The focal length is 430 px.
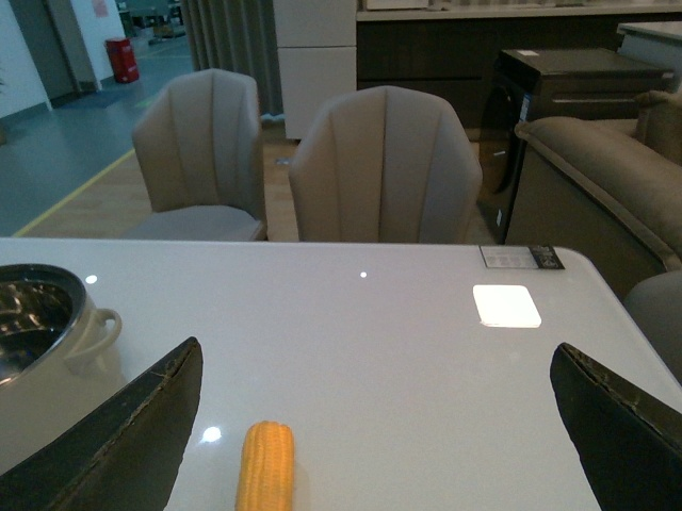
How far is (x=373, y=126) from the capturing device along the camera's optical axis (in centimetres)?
103.2

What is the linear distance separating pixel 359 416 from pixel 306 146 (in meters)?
0.694

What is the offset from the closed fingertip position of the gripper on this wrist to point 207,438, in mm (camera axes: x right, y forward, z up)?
(-154, 359, -171)

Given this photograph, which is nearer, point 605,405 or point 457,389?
point 605,405

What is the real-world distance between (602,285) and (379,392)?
45.2 cm

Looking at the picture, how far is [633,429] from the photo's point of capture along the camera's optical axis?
0.247 ft

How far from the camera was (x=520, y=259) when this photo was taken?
2.545 feet

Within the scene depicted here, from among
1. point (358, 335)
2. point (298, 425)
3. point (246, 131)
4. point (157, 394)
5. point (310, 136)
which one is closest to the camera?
point (157, 394)

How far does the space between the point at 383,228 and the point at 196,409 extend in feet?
3.426

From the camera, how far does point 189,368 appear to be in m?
0.091

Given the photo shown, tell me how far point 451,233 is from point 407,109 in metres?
0.320

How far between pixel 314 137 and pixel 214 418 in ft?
2.317

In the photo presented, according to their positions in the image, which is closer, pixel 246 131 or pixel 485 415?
pixel 485 415

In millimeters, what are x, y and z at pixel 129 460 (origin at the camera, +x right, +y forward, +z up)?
(-36, 71, -34)

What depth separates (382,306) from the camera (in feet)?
2.204

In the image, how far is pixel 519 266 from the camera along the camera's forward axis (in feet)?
2.480

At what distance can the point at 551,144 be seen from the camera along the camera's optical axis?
5.158ft

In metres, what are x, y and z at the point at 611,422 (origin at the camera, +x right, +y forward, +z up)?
(0.052, 0.081, -0.031)

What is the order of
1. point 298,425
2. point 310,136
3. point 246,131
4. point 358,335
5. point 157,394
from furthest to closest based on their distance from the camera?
1. point 246,131
2. point 310,136
3. point 358,335
4. point 298,425
5. point 157,394

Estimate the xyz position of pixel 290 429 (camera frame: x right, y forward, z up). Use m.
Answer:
(-0.052, 0.432, -0.173)

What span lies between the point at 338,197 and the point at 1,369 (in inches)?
29.76

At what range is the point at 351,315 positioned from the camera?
0.653 m

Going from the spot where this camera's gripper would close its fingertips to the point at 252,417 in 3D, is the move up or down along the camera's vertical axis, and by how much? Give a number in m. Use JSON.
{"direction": "down", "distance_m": 0.158}

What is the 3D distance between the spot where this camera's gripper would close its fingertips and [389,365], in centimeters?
48.1

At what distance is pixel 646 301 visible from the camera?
2.114 ft

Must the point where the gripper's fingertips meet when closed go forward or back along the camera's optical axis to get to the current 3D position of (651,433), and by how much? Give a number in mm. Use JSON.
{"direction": "back", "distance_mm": 29}
